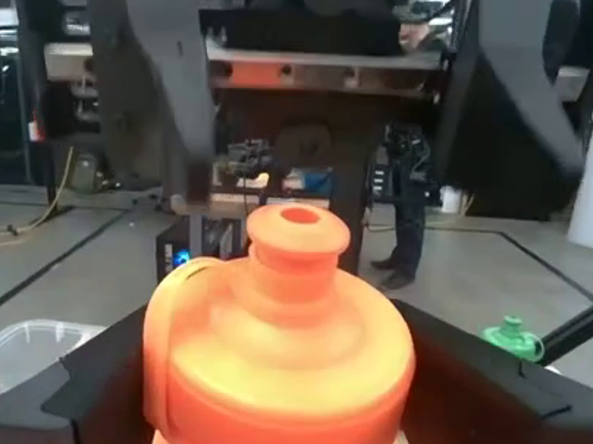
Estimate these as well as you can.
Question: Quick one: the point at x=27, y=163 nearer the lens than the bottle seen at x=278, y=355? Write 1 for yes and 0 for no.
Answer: 0

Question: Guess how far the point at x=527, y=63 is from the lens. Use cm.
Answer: It's roughly 12.2 cm from the lens.

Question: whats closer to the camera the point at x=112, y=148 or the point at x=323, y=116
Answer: It's the point at x=112, y=148.

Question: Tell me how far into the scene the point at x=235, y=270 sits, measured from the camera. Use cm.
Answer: The depth is 8.6 cm.

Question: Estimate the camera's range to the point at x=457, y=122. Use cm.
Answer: 13.8 cm, roughly.

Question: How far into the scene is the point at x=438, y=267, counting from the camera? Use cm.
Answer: Estimated at 373.0 cm.

